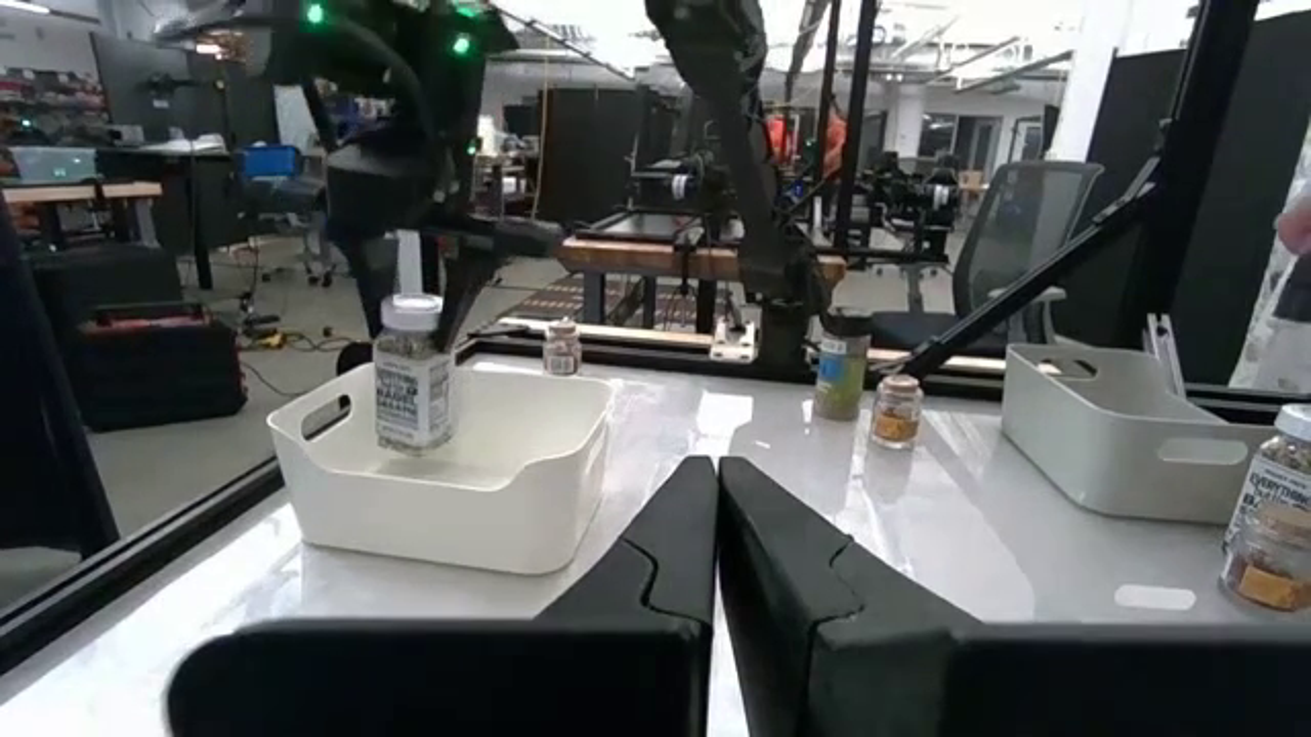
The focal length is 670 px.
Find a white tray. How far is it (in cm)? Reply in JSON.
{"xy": [484, 504], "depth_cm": 36.5}
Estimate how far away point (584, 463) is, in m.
0.393
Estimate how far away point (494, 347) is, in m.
0.801
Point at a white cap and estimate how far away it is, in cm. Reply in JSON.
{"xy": [412, 310], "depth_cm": 41.8}
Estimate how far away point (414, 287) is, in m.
0.441
